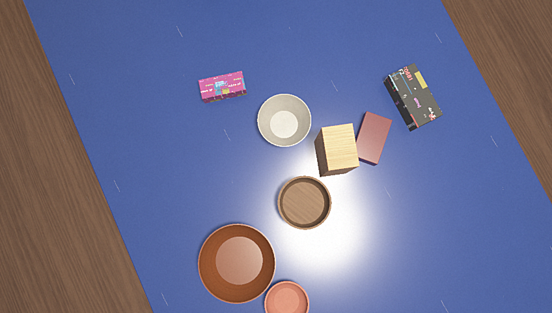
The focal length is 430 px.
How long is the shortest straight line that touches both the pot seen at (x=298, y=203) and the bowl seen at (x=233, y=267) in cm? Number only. 4.5
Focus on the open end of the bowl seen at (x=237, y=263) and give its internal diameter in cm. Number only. 13.8
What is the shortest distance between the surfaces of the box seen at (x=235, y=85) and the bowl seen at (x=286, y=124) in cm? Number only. 4.8
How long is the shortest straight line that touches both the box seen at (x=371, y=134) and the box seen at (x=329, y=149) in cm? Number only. 1.2
